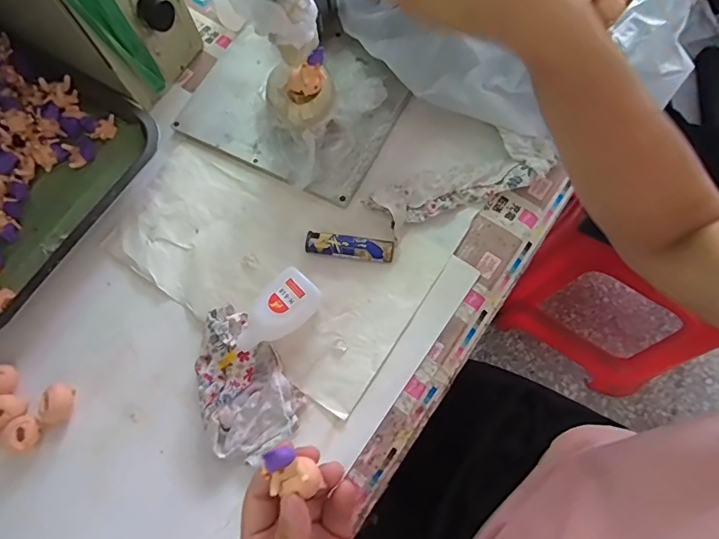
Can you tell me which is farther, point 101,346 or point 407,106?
point 407,106

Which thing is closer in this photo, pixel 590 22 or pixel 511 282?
pixel 590 22

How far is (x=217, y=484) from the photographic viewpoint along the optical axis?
37.9cm

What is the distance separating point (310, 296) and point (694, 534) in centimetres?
29.7

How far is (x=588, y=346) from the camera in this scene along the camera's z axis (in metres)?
0.942

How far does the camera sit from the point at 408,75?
1.493 ft

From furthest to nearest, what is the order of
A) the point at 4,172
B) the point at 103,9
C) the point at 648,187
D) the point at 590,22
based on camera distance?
the point at 4,172, the point at 103,9, the point at 648,187, the point at 590,22

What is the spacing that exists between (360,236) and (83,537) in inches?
13.25

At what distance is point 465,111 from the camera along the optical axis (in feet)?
1.486

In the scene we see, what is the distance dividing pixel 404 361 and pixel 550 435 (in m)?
0.165

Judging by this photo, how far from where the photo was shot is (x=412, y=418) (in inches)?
15.76

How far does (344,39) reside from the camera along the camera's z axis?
0.505m

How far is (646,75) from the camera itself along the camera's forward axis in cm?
39.9

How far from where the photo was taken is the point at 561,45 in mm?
241

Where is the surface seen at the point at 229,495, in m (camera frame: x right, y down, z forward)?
(-0.102, 0.177, 0.373)

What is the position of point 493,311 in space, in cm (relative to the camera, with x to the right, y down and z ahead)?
(12.1, 3.8, 43.0)

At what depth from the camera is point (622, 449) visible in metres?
0.346

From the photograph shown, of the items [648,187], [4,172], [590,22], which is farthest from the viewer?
[4,172]

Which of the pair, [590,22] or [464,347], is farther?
[464,347]

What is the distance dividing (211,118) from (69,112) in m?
0.140

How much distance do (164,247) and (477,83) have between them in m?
0.326

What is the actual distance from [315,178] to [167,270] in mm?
163

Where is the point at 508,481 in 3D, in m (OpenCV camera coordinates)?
(0.139, 0.198, 0.445)
